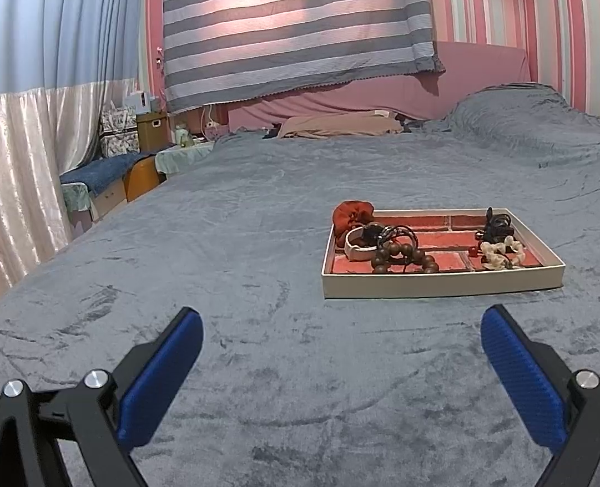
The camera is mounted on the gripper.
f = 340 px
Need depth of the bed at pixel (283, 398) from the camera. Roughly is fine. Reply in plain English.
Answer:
Seen from the camera, the bed at pixel (283, 398) lies at a depth of 11in.
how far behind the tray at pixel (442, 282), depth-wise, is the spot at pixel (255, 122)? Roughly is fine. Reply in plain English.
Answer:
Relative to the tray at pixel (442, 282), the spot at pixel (255, 122) is further back by 64in.
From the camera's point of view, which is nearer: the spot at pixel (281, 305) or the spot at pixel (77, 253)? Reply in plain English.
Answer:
The nearer to the camera, of the spot at pixel (281, 305) and the spot at pixel (77, 253), is the spot at pixel (281, 305).
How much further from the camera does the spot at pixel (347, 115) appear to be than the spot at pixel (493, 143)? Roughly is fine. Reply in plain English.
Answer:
The extra depth of the spot at pixel (347, 115) over the spot at pixel (493, 143) is 25in.
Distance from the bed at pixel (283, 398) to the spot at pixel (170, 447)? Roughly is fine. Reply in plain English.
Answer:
Measured in 3D, the distance from the spot at pixel (170, 447) to the bed at pixel (283, 398) is 4in.
